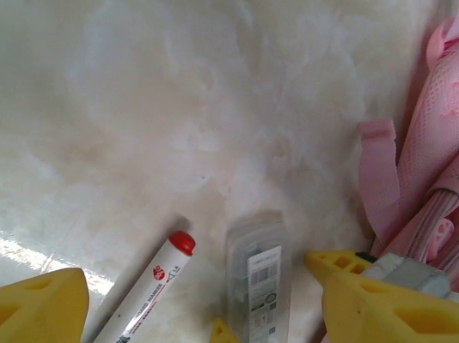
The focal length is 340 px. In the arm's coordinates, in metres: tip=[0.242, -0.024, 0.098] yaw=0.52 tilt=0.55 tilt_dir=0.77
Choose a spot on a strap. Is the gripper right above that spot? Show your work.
Strap: pixel (453, 28)
Going straight down, the gripper lands at: (112, 183)
Error right in the picture: about 0.245 m
Error up in the picture: about 0.080 m
Picture right, in the arm's axes = (cos(yaw), sin(yaw)) = (cos(0.52), sin(0.52)) = (0.868, 0.497)
Picture up, in the arm's axes = (-sin(yaw), cos(yaw)) = (-0.497, 0.868)
Move = error right * picture right + error up * picture up = 0.245 * (0.868, 0.497) + 0.080 * (-0.497, 0.868) = (0.173, 0.191) m
Target = tip + move = (0.242, -0.024) + (0.173, 0.191) = (0.415, 0.167) m
Length of the move = sqrt(0.173^2 + 0.191^2) = 0.258 m
Lined up (within 0.02 m)? 0.258 >= 0.02, so no
